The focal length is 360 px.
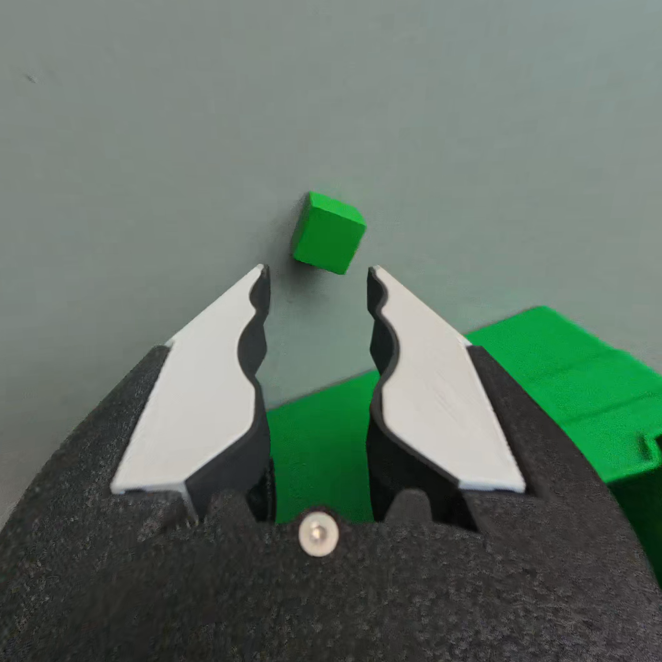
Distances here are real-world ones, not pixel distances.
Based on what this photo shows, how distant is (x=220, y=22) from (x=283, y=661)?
0.560 feet

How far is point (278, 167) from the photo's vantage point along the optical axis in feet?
0.49

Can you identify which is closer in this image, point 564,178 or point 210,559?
point 210,559

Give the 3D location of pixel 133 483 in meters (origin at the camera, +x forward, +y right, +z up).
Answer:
(0.063, -0.035, -0.026)

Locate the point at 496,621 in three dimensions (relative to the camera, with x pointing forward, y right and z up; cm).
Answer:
(4.7, 2.0, -3.5)

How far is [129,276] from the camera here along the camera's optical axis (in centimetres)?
17.3

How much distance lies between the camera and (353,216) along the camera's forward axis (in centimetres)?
14.7

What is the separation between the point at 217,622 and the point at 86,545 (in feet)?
0.08

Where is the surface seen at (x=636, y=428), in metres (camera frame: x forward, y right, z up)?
(0.135, 0.110, -0.034)

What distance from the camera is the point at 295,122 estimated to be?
0.14 meters

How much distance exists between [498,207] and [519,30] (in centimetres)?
7.0

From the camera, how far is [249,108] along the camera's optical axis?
0.14 meters

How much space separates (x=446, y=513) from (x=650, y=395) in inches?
4.92

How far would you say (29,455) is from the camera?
240 millimetres

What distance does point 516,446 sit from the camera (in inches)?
2.80

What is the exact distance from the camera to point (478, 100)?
143 mm

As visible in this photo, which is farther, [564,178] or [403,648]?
[564,178]

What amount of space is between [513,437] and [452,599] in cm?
3.4

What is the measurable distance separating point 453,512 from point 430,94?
15.1 cm

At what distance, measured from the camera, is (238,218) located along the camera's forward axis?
0.16 meters
